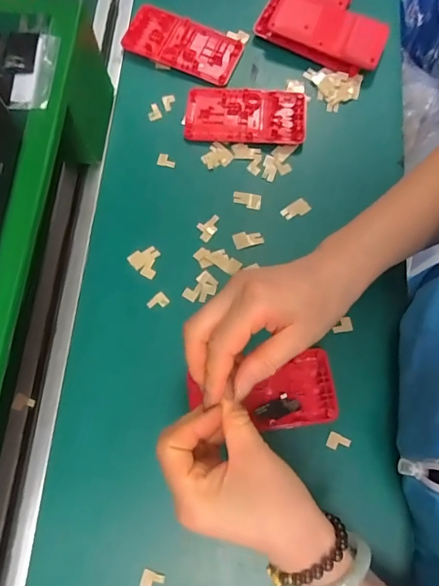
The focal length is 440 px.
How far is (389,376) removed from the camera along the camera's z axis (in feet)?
1.331

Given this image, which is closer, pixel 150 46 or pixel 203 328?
pixel 203 328

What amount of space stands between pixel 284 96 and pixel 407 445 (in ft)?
1.154

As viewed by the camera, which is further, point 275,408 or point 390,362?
point 390,362

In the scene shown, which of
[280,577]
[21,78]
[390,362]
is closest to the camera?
[280,577]

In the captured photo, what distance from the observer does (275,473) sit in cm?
25.9

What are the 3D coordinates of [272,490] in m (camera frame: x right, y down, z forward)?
(0.031, 0.116, 0.253)

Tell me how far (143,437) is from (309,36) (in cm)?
63.9

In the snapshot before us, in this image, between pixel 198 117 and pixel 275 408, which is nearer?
pixel 275 408

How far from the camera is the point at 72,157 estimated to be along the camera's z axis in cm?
42.9

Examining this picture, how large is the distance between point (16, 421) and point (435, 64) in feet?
2.775

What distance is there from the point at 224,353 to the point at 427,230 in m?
0.188

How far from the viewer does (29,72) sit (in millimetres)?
342

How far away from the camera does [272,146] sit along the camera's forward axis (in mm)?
443

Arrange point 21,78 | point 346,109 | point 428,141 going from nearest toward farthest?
1. point 21,78
2. point 346,109
3. point 428,141

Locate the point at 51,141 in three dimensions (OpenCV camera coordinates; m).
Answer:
(-0.129, -0.117, 0.342)

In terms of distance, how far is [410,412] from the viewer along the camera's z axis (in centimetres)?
32.3

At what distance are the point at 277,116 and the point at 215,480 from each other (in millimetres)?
360

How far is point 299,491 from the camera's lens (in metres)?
0.258

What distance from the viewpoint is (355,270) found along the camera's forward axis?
28.8 cm

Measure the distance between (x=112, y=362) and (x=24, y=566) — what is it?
1.339 ft

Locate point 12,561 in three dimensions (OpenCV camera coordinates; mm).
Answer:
(-162, 210, 342)

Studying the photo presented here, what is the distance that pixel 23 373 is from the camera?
0.392 m
